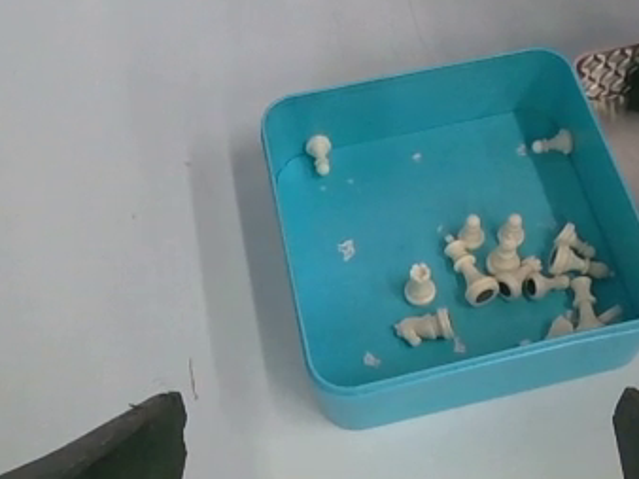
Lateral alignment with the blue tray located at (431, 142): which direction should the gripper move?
right
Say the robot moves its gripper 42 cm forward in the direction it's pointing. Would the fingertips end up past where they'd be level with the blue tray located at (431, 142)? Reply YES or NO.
YES
